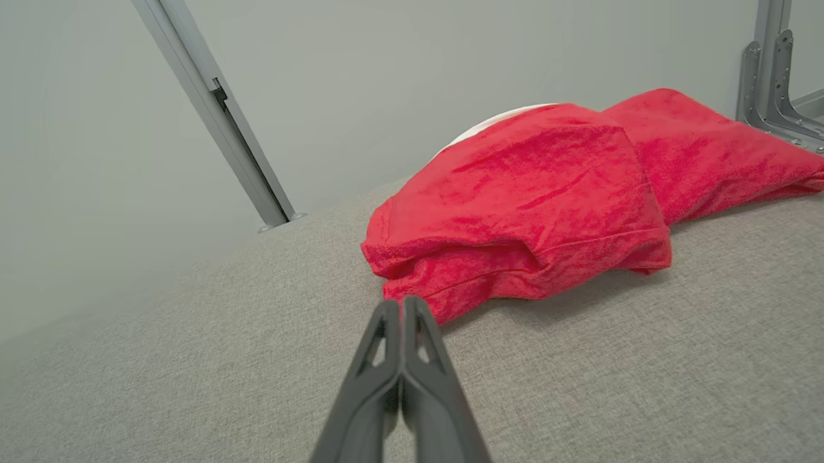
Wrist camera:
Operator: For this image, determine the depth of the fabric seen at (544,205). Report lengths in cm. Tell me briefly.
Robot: From the viewpoint of this photo, the fabric seen at (544,205) is 22.2 cm away.
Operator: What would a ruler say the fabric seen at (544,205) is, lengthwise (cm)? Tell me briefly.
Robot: The maximum extent of the fabric seen at (544,205) is roughly 27.7 cm.
